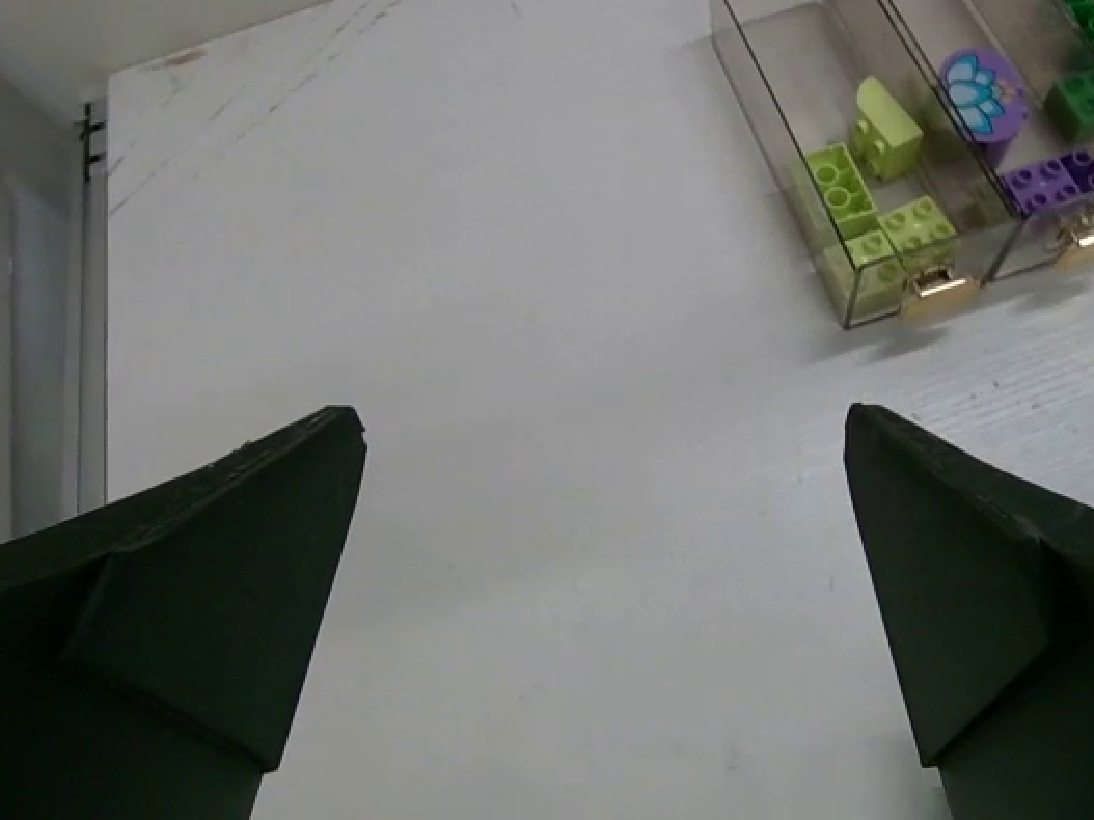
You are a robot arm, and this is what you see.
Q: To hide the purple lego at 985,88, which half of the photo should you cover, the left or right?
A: right
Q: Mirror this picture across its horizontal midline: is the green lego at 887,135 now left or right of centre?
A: right
